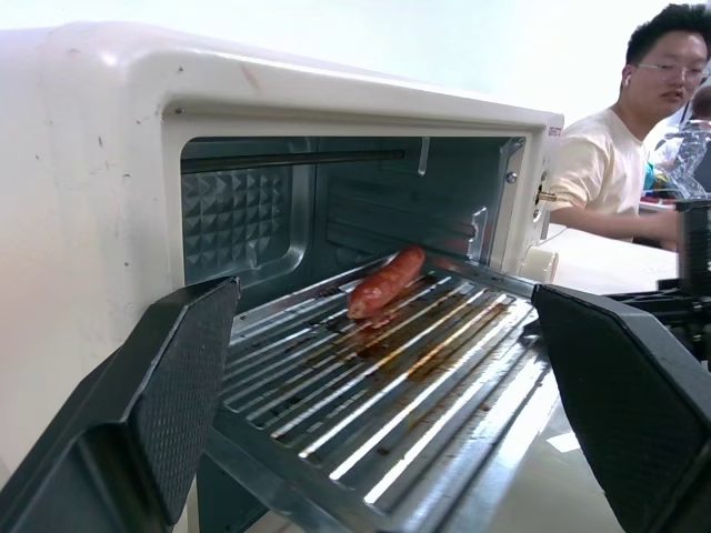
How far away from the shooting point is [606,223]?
0.938m

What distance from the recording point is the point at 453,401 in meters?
0.211

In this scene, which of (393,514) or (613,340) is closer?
(613,340)

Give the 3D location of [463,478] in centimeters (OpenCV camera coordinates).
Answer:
(4.1, 7.9, 16.3)

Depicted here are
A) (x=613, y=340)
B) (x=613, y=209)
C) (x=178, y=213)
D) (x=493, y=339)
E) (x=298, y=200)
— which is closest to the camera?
(x=613, y=340)

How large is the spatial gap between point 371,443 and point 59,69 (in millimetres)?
162

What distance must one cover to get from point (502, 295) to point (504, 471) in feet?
0.620

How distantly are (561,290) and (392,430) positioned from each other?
12.0 centimetres

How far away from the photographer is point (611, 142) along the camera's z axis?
98.6 centimetres

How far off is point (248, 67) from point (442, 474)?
6.02 inches

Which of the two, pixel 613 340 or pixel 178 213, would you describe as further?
pixel 178 213

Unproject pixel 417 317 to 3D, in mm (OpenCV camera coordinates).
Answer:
(43, 34, 304)

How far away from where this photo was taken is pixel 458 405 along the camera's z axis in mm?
208

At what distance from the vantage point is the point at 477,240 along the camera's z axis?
369 millimetres

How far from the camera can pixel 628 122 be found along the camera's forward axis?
3.262 feet

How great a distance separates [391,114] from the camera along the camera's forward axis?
174 mm

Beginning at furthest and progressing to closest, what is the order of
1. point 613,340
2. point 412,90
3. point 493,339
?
point 493,339, point 412,90, point 613,340

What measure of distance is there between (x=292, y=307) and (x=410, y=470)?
170 millimetres

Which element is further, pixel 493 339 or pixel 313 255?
pixel 313 255

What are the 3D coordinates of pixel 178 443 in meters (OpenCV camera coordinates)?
(-0.028, 0.028, 0.069)

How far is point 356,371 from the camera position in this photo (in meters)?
0.240

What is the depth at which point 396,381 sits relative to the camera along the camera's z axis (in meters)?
0.230

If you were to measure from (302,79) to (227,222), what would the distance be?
0.300m
